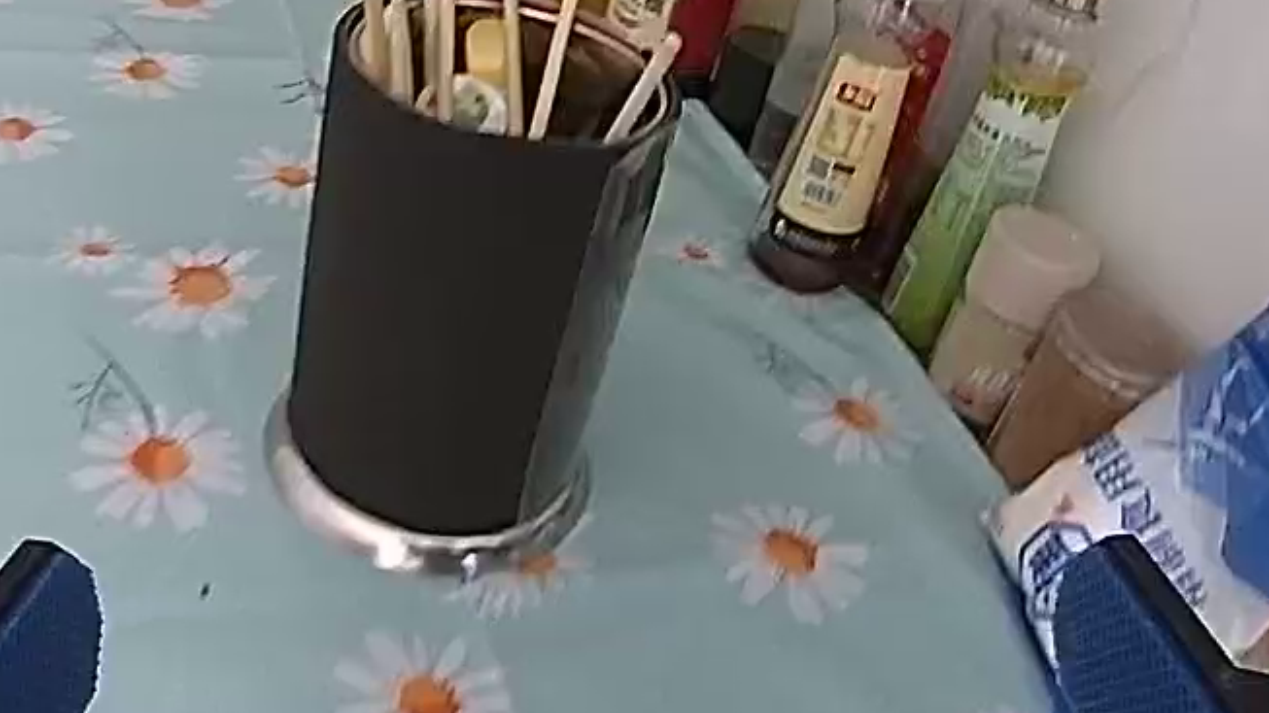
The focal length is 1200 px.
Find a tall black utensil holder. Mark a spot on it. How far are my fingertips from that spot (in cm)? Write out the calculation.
Where the fingertips would meet: pixel (584, 532), depth ≈ 13.1 cm
Tall black utensil holder: pixel (465, 282), depth ≈ 34.3 cm
Ahead = object depth - fingertip depth = 34.3 - 13.1 = 21.2 cm
Right of the fingertips ≈ -3.4 cm
Down from the fingertips ≈ -1.7 cm
Straight-line distance = √(ahead² + right² + down²) = √(21.2² + (-3.4)² + (-1.7)²) = 21.5 cm
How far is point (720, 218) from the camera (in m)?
0.649
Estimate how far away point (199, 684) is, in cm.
33.2
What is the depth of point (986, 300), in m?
0.505
